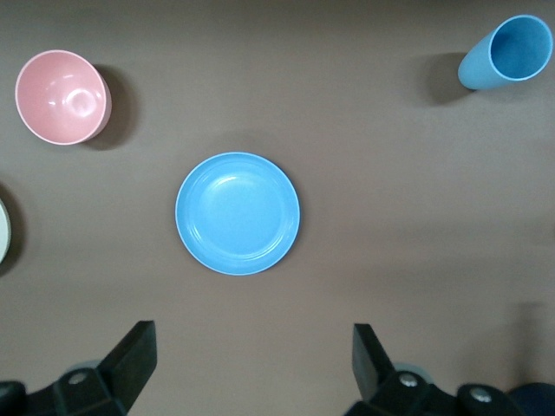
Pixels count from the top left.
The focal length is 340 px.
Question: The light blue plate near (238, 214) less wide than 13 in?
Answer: yep

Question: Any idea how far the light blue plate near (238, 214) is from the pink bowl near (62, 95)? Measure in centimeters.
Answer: ~33.6 cm

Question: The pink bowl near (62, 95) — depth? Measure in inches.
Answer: ~20.8 in

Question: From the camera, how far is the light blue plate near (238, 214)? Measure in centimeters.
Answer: ~55.1 cm

